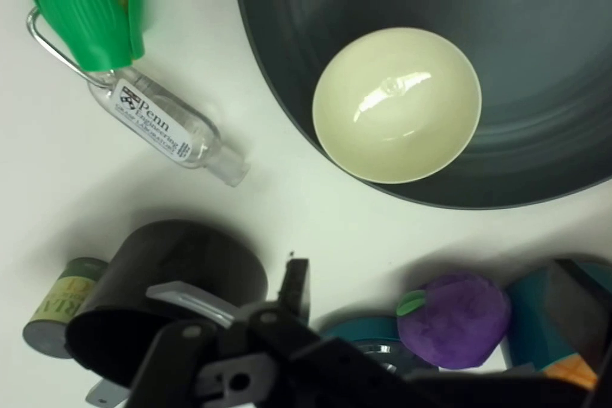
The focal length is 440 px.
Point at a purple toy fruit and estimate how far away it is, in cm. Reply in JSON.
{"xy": [452, 312], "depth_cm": 33.0}
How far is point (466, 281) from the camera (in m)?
0.34
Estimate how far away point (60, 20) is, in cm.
20.1
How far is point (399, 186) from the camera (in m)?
0.27
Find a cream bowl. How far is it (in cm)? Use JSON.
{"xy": [396, 99], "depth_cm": 23.5}
